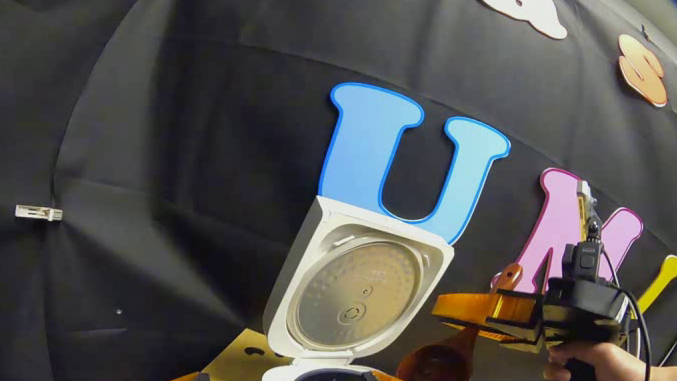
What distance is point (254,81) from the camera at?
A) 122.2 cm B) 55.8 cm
B)
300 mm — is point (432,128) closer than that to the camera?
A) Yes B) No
B)
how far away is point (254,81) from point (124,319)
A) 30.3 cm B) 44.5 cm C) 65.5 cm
C)
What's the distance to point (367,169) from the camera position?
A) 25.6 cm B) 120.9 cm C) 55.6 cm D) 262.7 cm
C)
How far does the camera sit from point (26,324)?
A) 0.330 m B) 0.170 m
A)
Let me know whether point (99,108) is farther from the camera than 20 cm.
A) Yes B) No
A)
